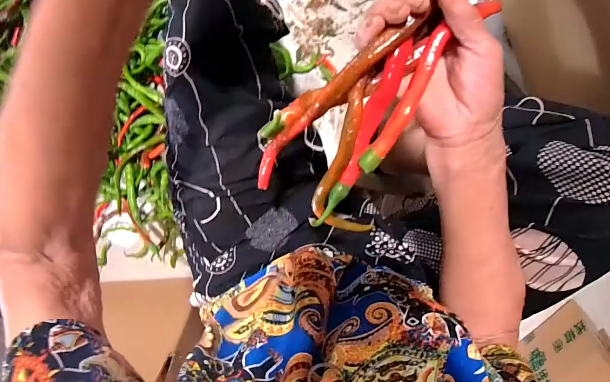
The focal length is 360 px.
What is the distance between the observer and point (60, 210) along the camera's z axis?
6.88 inches

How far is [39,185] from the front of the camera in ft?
0.52

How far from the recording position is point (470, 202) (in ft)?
0.84

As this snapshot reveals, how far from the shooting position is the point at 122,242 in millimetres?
763

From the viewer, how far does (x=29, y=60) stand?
132mm

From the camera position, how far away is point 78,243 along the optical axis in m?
0.20

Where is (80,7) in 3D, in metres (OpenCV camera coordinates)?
(-0.095, -0.086, 0.123)

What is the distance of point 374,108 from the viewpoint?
23.6 cm

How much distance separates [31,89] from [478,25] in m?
0.26

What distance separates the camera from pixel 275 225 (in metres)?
0.38

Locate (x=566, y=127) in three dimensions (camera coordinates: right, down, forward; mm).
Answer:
(220, -61, 242)

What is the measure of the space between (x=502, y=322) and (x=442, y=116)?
0.20 meters

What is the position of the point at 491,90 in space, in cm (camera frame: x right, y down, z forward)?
(12.6, -7.1, 21.4)

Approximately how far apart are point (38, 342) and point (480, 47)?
317 mm

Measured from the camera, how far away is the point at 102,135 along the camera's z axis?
0.19 metres
